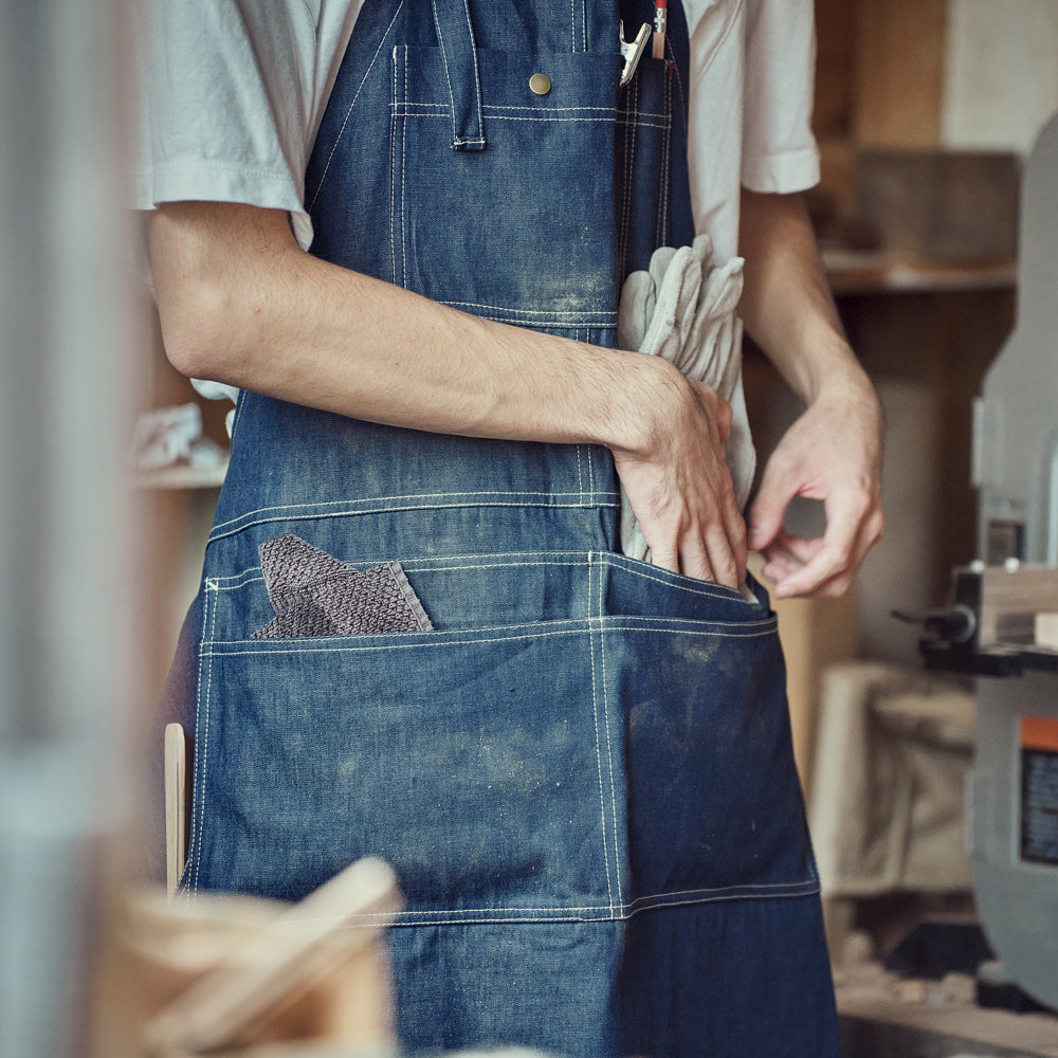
Prompt: Camera-to-leather work glove located at [693, 346] range in mm?
Response: ~1253 millimetres

Prompt: Need to know how long the apron front pocket located at [414, 769] is before moving on. Give it in mm.
Response: ~246 millimetres

Prompt: what depth is the apron front pocket located at [414, 769] at
Give it in mm.
Response: ~1104 millimetres

